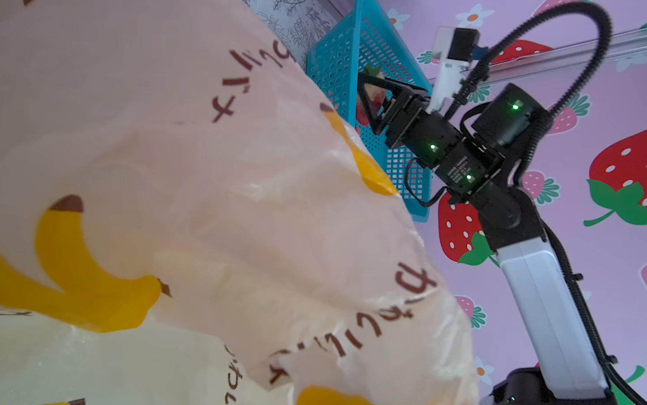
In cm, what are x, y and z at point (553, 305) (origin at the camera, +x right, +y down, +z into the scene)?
(25.8, 10.8, 32.3)

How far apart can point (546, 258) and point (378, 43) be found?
36.6cm

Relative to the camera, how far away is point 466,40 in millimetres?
360

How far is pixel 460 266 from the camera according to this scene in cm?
75.3

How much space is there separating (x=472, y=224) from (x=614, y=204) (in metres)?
0.265

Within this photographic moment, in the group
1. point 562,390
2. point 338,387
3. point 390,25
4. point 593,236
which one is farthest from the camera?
point 593,236

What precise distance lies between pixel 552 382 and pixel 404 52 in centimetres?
47.8

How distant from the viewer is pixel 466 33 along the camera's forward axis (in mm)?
359

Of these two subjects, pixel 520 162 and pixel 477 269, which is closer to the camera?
pixel 520 162

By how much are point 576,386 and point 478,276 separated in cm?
42.7

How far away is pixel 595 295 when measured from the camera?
1.975 ft

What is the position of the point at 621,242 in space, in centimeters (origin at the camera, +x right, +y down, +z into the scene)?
(59.7, 7.6, 58.9)

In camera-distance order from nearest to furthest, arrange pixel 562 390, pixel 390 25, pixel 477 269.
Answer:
1. pixel 562 390
2. pixel 390 25
3. pixel 477 269

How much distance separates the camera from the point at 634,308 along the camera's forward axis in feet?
1.858

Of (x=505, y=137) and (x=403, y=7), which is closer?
(x=505, y=137)

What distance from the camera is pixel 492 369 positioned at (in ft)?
2.265

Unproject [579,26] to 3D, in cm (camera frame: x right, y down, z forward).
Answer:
(49.3, -31.2, 60.0)

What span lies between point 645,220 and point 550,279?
0.453m

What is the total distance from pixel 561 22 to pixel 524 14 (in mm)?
82

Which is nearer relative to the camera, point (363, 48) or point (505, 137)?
point (505, 137)

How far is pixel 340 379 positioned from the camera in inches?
2.75

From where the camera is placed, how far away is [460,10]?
1.873ft

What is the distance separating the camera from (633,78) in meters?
0.613
